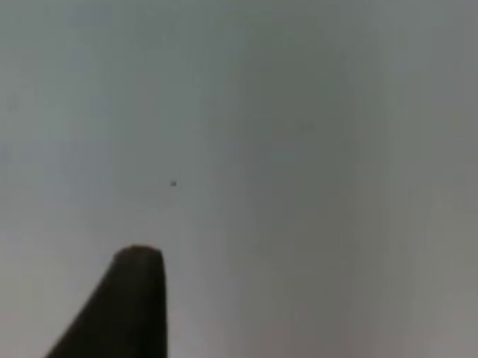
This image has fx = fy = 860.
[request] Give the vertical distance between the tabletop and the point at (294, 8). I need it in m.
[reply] 0.000 meters
